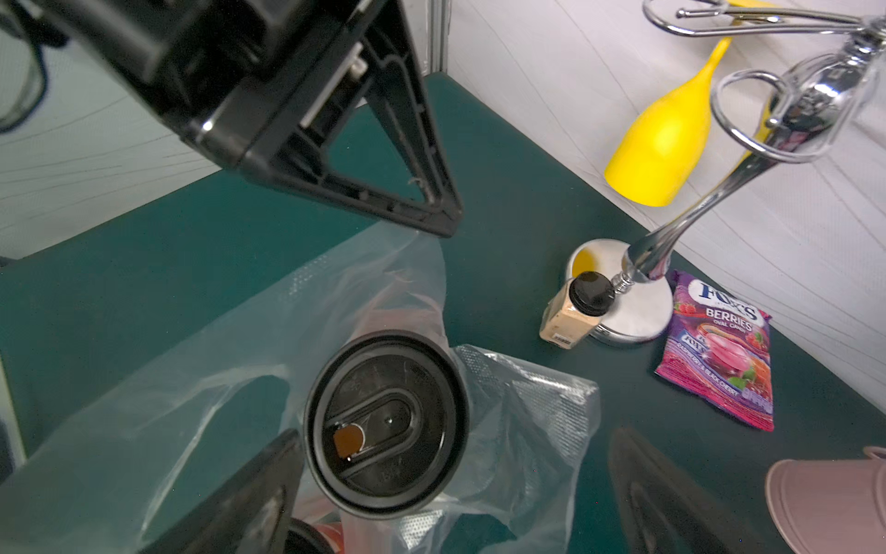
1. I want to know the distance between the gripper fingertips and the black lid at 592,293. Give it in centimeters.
roughly 26.3 cm
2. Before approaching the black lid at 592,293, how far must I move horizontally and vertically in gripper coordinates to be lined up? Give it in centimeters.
right 14.1 cm / down 7.1 cm
